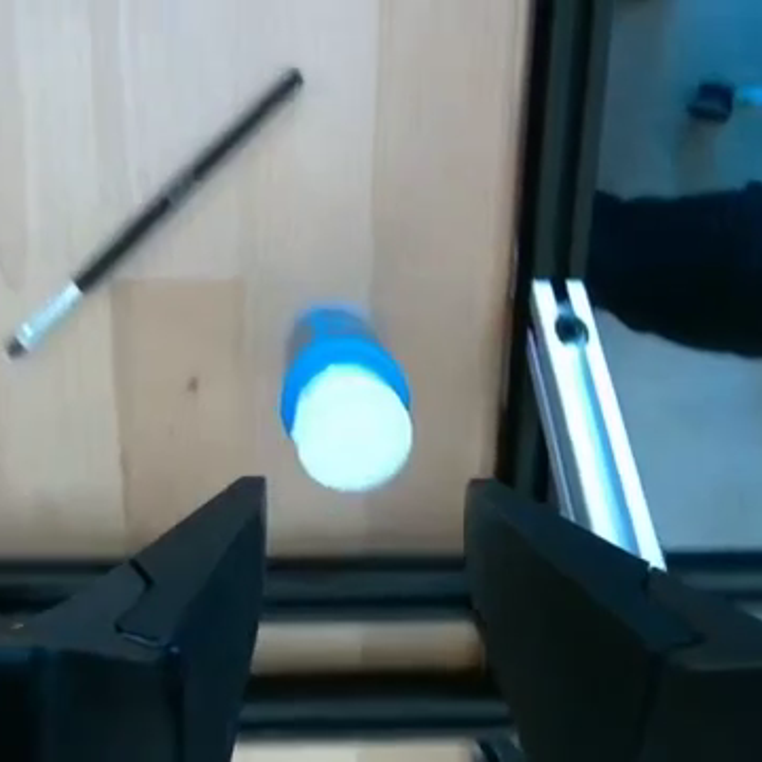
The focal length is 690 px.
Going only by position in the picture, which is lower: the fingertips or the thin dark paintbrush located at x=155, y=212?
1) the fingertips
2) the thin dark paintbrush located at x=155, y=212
1) the fingertips
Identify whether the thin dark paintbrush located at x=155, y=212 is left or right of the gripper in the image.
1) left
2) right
1) left
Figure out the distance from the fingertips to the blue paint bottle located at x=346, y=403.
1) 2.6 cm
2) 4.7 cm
2) 4.7 cm
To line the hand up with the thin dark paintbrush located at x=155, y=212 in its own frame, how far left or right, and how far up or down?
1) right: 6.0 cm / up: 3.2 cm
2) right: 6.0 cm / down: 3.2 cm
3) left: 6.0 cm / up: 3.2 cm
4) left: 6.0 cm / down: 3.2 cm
3) left: 6.0 cm / up: 3.2 cm
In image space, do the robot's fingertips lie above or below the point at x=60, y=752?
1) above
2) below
1) above
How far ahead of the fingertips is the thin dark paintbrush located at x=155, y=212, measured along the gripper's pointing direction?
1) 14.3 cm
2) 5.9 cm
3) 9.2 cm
1) 14.3 cm
